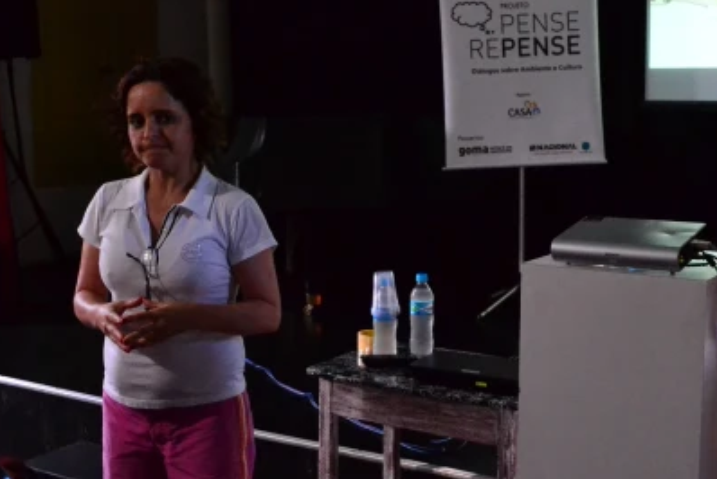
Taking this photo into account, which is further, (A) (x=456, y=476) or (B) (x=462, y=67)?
(B) (x=462, y=67)

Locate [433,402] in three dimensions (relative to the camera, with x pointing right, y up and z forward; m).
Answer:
(0.16, -0.36, 2.40)

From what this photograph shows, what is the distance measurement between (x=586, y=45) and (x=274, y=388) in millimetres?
1533

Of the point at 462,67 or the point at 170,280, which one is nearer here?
the point at 170,280

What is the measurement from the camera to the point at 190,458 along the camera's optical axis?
2.13 m

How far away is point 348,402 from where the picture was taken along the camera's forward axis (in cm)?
254

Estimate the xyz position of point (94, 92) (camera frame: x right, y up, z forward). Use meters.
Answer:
(-1.58, 0.88, 6.48)

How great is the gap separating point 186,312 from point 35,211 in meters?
4.28

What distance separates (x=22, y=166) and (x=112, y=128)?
12.5 feet

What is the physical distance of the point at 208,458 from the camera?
83.7 inches

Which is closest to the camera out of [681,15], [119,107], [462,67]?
[119,107]

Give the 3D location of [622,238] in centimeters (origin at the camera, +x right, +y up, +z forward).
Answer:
(49, 0, 201)

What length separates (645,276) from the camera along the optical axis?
1.93m

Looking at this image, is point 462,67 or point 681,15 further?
point 681,15

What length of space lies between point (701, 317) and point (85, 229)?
1.26 m

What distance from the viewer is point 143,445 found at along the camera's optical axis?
7.12ft

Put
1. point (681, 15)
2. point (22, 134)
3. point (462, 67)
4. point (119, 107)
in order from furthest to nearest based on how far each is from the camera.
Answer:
point (22, 134)
point (681, 15)
point (462, 67)
point (119, 107)

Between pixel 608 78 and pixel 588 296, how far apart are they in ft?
13.2

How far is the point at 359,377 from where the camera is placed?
2.48m

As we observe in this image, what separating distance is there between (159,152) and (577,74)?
1.70 meters

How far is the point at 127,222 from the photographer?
87.2 inches

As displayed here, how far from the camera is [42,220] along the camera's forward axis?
236 inches

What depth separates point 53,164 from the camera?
6.27m
